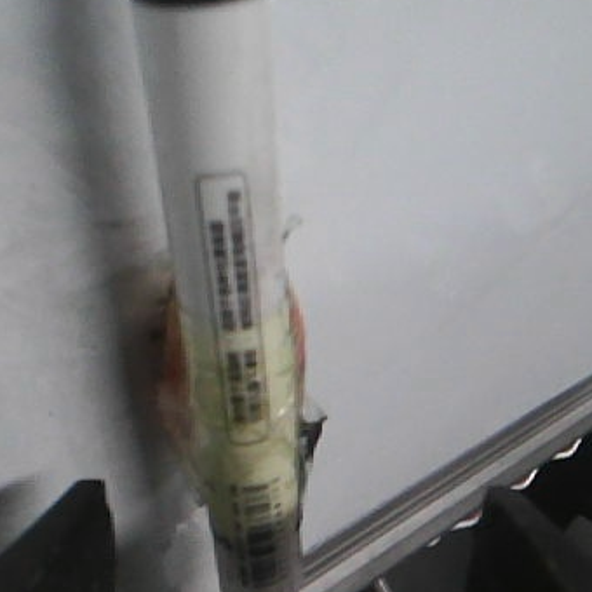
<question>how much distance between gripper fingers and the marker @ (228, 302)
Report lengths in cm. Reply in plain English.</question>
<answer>The straight-line distance between the gripper tips and the marker @ (228, 302) is 3.5 cm.</answer>
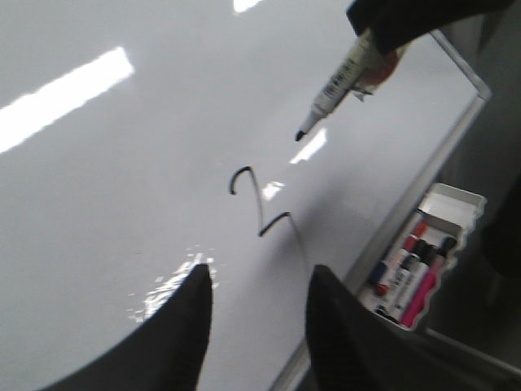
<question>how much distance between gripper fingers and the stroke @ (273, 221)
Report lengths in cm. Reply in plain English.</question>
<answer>The straight-line distance between the gripper tips and the stroke @ (273, 221) is 24.1 cm.</answer>
